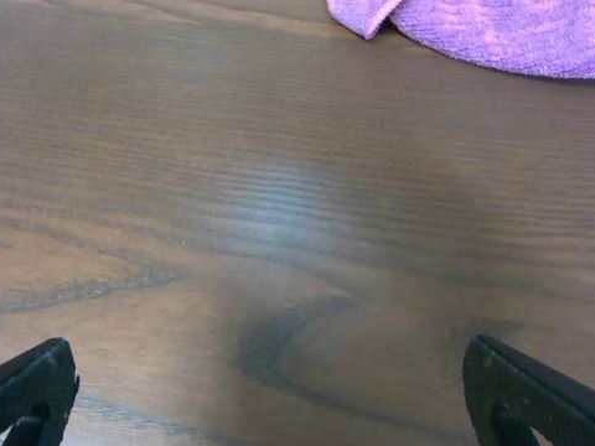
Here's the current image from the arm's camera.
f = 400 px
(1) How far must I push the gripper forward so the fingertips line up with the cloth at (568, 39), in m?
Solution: 0.201 m.
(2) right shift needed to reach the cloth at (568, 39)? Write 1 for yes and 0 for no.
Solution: 1
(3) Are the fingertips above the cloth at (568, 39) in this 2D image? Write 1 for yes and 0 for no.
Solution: 0.
